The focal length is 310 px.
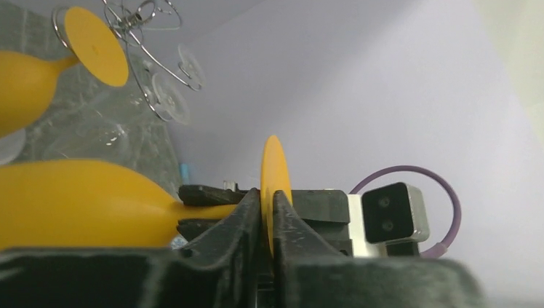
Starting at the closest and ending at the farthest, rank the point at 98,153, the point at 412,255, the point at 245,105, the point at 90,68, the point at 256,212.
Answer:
the point at 256,212, the point at 412,255, the point at 90,68, the point at 98,153, the point at 245,105

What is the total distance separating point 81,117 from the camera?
672 mm

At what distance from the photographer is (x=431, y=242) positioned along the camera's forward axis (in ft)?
2.439

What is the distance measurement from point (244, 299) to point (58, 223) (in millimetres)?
120

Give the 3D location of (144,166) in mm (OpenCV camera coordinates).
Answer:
(-319, 31, 793)

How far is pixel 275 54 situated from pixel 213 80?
20.2cm

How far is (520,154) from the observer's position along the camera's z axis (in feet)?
2.258

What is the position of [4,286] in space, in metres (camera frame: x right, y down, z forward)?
(-0.027, 0.014, 0.033)

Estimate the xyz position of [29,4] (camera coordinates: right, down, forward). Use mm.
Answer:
(-492, -303, 646)

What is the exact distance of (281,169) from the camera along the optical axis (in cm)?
16.7

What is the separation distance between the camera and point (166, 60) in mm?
1011

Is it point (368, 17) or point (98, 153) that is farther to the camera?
point (368, 17)

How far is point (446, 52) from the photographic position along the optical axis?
740 mm

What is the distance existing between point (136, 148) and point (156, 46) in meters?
0.328

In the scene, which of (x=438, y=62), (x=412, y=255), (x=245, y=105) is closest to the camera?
(x=412, y=255)

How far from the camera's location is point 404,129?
76.6 cm

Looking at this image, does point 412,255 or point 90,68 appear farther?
point 90,68

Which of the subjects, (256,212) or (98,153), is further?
(98,153)

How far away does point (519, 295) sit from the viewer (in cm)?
68.4

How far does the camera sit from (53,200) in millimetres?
148

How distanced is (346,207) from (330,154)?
609 millimetres

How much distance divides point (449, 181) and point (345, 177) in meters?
0.246

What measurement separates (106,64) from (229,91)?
62.3 cm
